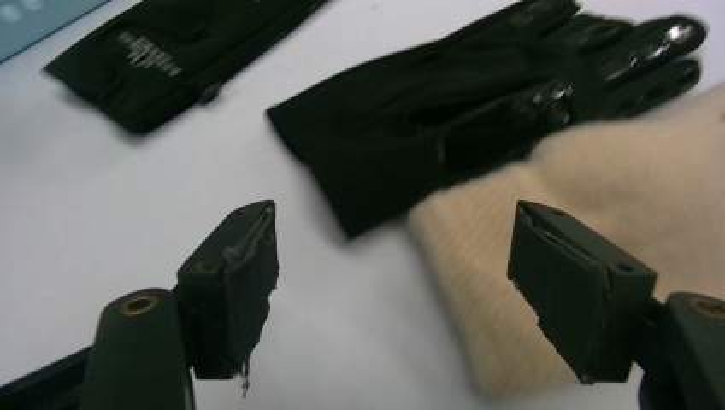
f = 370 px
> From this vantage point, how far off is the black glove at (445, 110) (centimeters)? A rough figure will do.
17 cm
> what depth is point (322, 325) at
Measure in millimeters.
139 mm
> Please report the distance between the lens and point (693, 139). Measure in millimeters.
132 mm
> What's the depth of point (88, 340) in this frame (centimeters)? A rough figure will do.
14 cm
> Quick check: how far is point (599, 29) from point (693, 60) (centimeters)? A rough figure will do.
4 cm
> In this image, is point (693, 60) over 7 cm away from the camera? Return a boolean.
true
